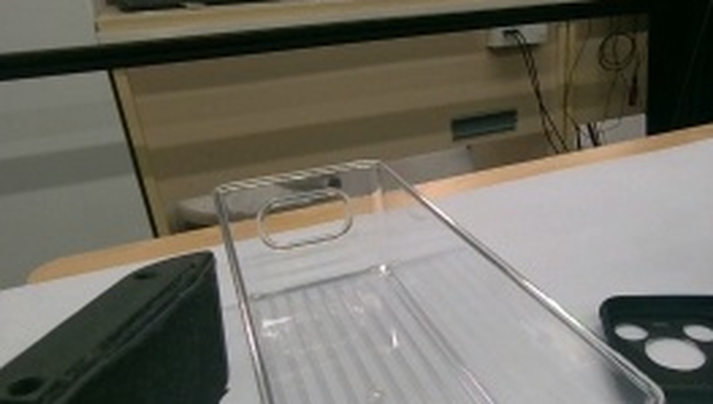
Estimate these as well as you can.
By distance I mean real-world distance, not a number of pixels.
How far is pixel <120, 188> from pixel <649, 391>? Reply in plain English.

I'd say 139.9 centimeters.

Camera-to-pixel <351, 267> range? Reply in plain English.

Its depth is about 38.6 centimeters.

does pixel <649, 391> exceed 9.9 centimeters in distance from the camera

yes

